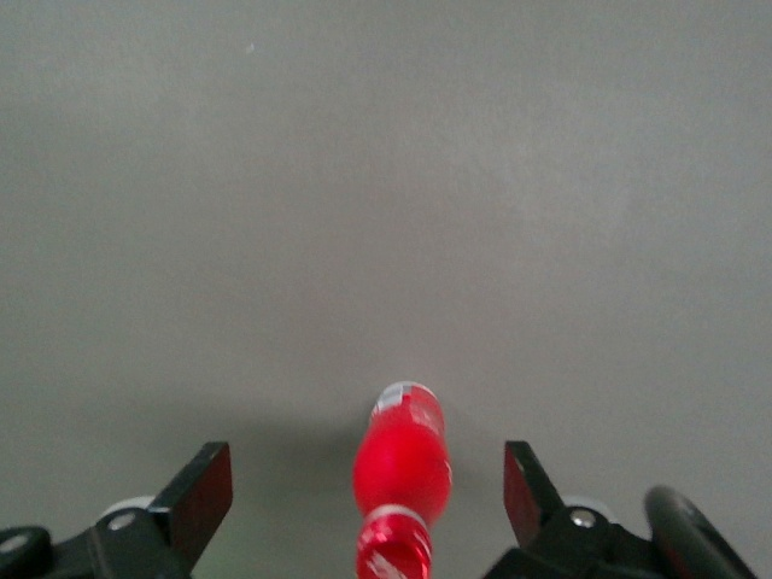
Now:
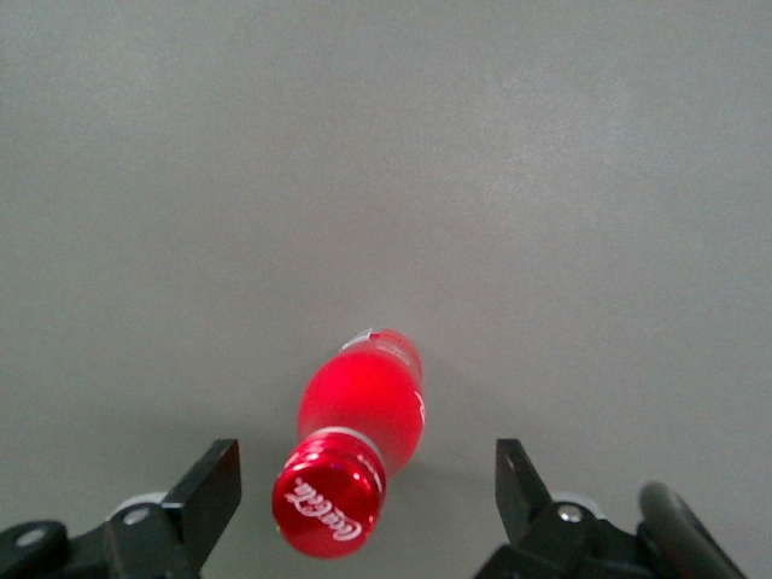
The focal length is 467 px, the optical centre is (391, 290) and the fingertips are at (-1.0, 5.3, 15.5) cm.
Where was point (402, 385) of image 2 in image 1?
[434, 455]
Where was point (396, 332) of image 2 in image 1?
[422, 389]
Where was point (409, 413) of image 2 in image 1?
[441, 478]
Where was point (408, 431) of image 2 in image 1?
[439, 494]
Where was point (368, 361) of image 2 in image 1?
[407, 436]
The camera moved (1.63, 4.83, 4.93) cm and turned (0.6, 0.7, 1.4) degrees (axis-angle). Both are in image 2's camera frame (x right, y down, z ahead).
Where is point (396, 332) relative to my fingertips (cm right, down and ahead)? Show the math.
Same point in image 1: (422, 389)
Lens distortion: small
With the camera's turn undone = (422, 389) rotated by (-0.6, -0.7, -1.4) degrees = (419, 393)
Parallax in y = 393 - 332 = 61 px
Pixels from centre = 393 - 290 = 103 px
Depth = (focal length · move down - pixels from centre · move ahead) / parallax = (467 · 4.83 - 103 · 4.93) / 61 = (2255.61 - 507.79) / 61 = 1747.82 / 61 = 28.7 cm
Right of the camera = (x - centre x) · depth / focal length = (396 - 391) · 28.7 / 467 = 0.3 cm
Down from the camera = (y - centre y) · depth / focal length = (332 - 290) · 28.7 / 467 = 2.6 cm
Offset = (right, down, depth) - fingertips = (0.3, 2.6, 28.7) - (-1.0, 5.3, 15.5) = (1.3, -2.7, 13.2) cm
If I closed now, would that point be between the fingertips? no
